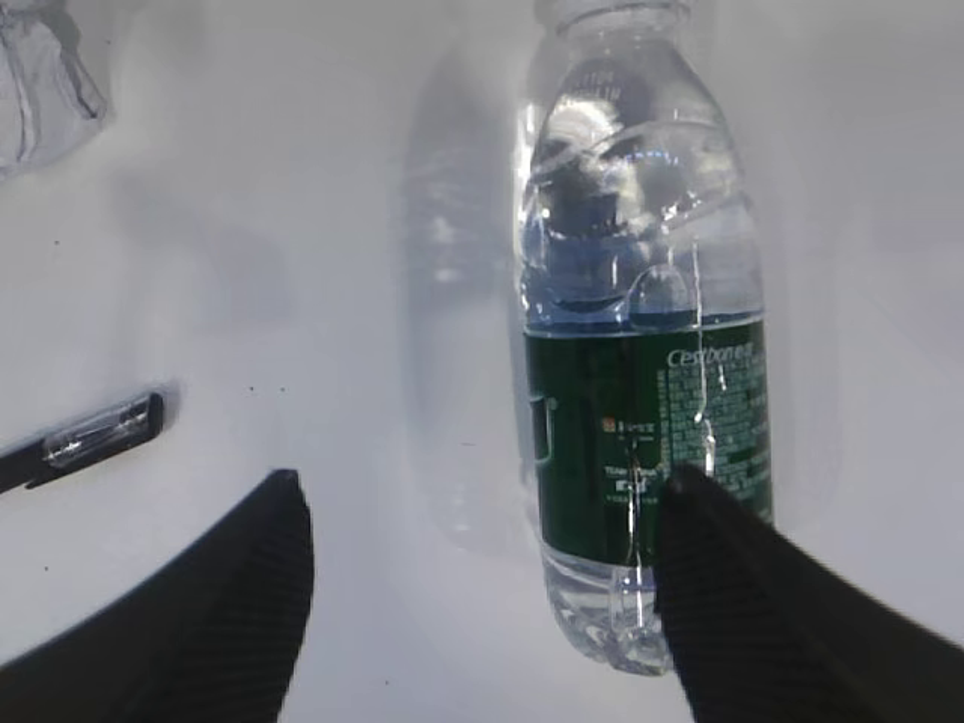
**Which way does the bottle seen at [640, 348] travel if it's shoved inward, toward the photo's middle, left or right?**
Left.

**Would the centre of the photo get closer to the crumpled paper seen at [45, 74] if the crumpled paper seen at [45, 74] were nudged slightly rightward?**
Yes.

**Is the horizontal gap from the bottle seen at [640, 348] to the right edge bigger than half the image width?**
No.

